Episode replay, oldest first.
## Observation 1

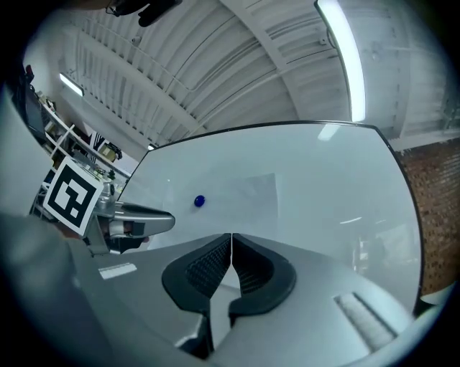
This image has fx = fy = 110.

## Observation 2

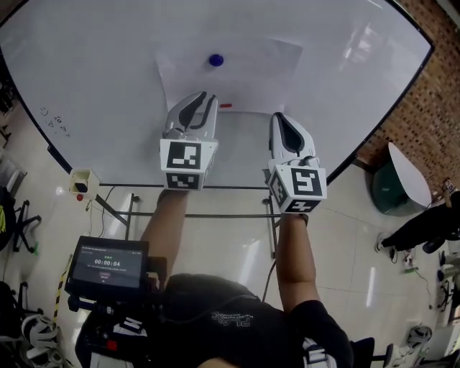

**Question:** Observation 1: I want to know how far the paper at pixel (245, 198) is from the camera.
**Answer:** In camera coordinates, the paper at pixel (245, 198) has a depth of 22.0 centimeters.

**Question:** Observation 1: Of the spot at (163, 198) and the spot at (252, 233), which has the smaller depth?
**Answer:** In the depth comparison of the spot at (163, 198) and the spot at (252, 233), the closer one is the spot at (252, 233).

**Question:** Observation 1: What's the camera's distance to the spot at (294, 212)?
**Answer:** The z-distance from the camera to the spot at (294, 212) is 17.3 centimeters.

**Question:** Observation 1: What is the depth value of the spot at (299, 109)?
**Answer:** The z-distance from the camera to the spot at (299, 109) is 101.9 centimeters.

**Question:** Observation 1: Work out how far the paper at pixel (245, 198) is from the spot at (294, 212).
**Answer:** The real-world distance between the paper at pixel (245, 198) and the spot at (294, 212) is approximately 9.7 centimeters.

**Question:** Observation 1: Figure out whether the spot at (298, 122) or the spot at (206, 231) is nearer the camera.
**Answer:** Measured from the camera, the closer of the spot at (206, 231) and the spot at (298, 122) is the spot at (206, 231).

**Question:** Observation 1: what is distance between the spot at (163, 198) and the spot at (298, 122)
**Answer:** Straight-line distance, the spot at (163, 198) to the spot at (298, 122): 49.7 centimeters.

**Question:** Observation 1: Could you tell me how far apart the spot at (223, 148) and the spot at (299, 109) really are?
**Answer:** The distance of the spot at (223, 148) from the spot at (299, 109) is about 130.9 centimeters.

